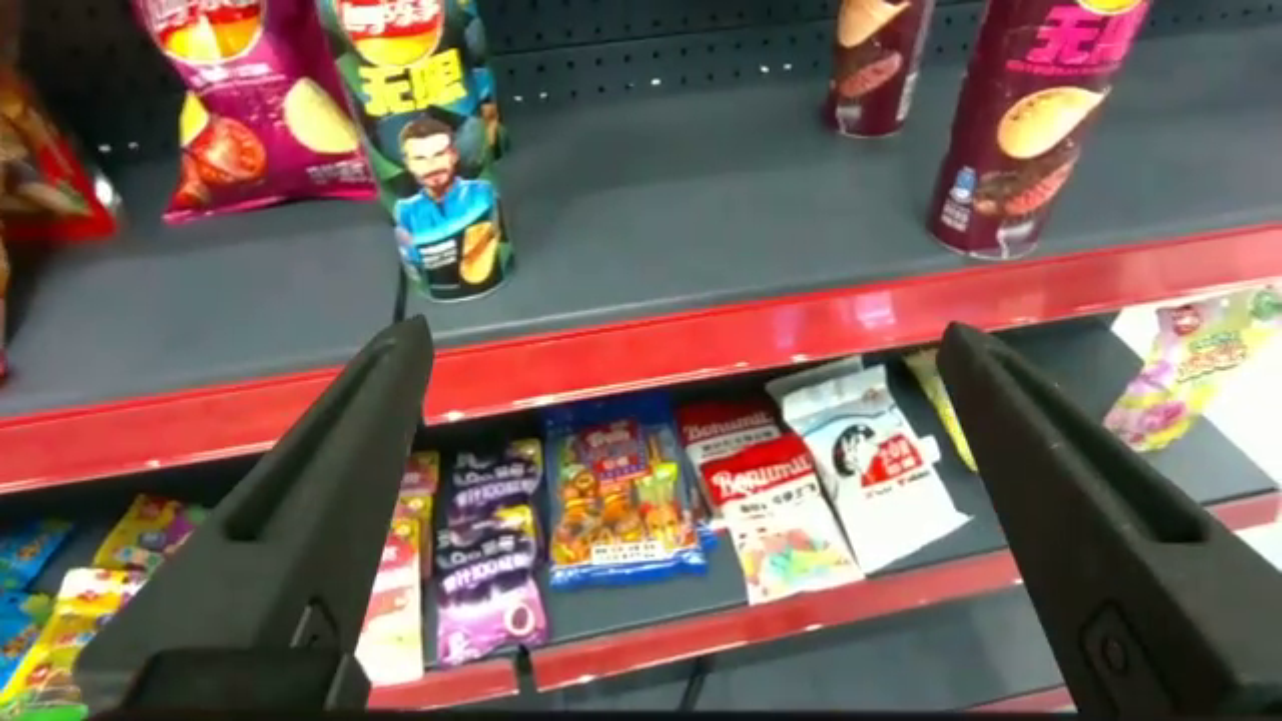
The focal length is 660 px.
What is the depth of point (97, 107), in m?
0.513
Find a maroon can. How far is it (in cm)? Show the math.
Location: (1052, 47)
Edges: (961, 98), (1083, 135)
Span in the image = sqrt((1083 - 961)^2 + (135 - 98)^2) = 127 px
Actual span ≈ 6.5 cm
Depth = focal length * actual span / span in the image = 660 * 6.5 / 127 = 33.8 cm
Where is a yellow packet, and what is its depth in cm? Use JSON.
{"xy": [95, 591], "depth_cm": 70.8}
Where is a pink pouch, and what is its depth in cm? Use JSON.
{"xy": [269, 139], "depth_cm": 43.8}
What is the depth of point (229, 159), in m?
0.440
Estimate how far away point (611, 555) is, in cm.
68.0
